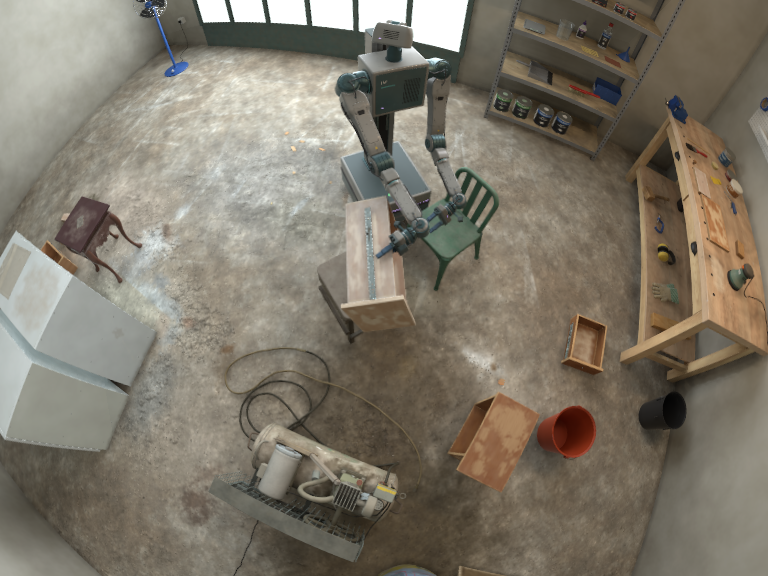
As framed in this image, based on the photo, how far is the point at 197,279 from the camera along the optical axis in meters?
2.217

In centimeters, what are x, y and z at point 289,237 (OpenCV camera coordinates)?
(-63.3, -33.8, 236.0)

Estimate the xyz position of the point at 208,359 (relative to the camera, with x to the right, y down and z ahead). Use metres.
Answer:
(-1.067, 0.435, 2.001)

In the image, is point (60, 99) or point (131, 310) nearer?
point (131, 310)

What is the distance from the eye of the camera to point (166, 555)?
147.1 centimetres

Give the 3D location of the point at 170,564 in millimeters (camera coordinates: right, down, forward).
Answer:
(-1273, 1648, 1449)

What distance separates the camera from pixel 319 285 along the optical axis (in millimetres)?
2221

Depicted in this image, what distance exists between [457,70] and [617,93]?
1520mm

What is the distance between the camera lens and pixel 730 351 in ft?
4.655

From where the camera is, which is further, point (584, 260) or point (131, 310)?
point (584, 260)

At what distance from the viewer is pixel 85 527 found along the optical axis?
4.761 ft

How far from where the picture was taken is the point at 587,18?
6.640 feet

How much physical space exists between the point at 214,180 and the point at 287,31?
2.039 metres

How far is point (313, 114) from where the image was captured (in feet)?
9.489

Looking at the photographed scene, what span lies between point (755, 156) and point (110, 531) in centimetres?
506.3

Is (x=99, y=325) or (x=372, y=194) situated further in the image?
(x=372, y=194)

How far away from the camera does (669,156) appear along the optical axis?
2689 millimetres

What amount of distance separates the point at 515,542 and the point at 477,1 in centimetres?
390.6

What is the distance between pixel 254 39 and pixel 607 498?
17.577 ft

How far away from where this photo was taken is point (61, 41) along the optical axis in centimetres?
216.2

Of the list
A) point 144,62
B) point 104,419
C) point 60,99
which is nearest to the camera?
point 104,419

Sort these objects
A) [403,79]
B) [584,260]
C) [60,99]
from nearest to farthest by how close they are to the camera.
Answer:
[403,79], [584,260], [60,99]

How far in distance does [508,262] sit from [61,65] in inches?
196.60
